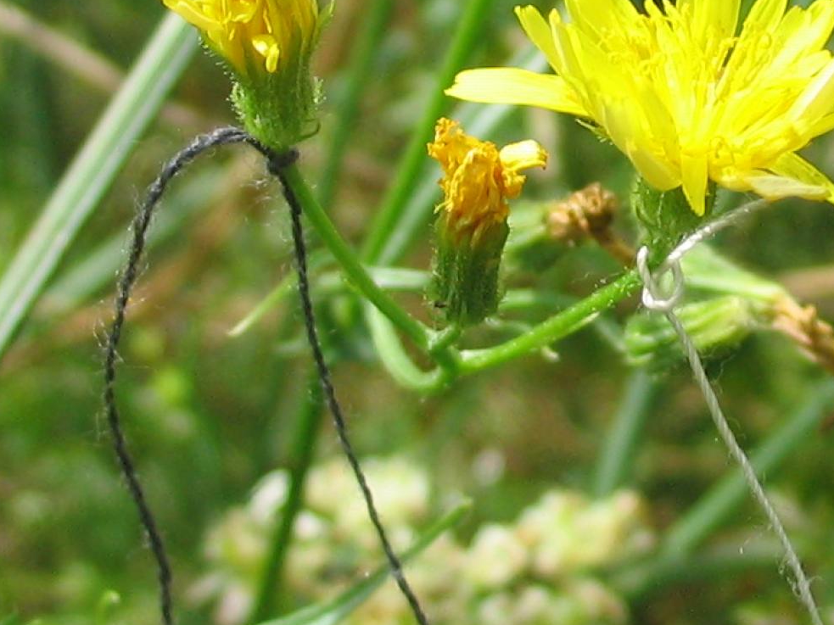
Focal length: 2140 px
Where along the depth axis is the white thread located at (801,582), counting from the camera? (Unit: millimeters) About 116 mm from the camera.
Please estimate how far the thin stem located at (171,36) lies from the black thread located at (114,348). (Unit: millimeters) About 35 mm apart.
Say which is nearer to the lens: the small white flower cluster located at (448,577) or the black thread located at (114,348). The nearer one is the black thread.
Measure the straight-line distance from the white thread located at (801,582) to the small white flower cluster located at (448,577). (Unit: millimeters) Approximately 58 mm.
